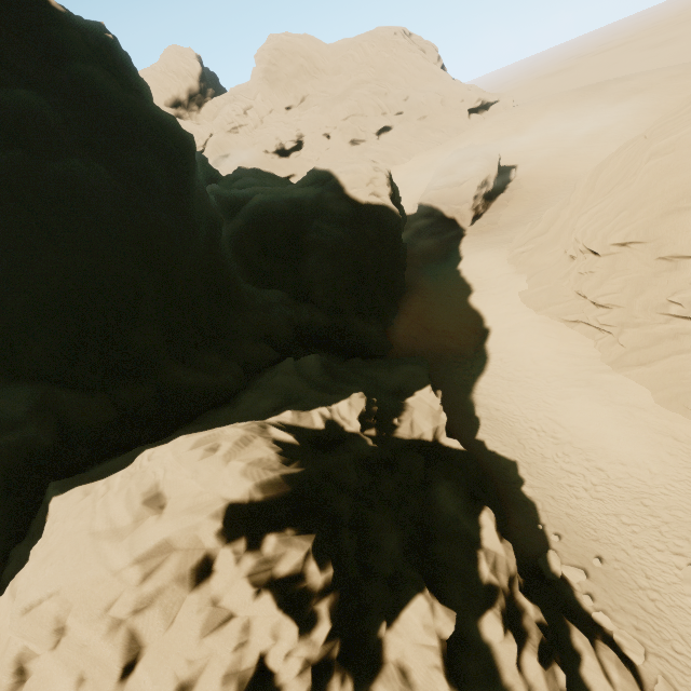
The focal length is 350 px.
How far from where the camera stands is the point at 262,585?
22.8 ft

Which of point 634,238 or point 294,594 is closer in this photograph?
point 294,594

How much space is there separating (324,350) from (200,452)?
16249 mm

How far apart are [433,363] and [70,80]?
2467 cm

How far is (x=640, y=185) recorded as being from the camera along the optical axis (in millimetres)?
15680

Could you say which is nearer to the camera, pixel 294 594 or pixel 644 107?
pixel 294 594

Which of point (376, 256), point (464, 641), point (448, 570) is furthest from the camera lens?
point (376, 256)

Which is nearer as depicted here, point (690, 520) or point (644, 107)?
point (690, 520)

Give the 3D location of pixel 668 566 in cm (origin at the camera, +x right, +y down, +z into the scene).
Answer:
(1159, 791, 1238)

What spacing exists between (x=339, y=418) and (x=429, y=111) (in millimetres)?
60344

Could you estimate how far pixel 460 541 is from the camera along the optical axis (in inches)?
464

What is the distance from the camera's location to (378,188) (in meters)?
28.1

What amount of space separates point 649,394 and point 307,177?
97.4 feet

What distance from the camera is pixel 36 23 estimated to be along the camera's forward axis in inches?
631

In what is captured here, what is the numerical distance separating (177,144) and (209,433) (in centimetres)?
1561

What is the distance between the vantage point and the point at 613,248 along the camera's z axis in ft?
54.8

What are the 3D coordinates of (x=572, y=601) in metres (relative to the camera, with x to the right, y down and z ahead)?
(7.86, 8.87, 11.95)

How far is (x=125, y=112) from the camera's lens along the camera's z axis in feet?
54.6

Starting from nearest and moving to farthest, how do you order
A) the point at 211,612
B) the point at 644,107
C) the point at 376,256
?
the point at 211,612
the point at 376,256
the point at 644,107

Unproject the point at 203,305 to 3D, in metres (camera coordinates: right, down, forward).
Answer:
(-8.14, -2.32, 19.80)

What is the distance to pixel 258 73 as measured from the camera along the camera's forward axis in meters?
65.7

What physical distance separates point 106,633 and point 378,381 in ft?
48.1

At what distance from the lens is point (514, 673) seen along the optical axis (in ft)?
28.2
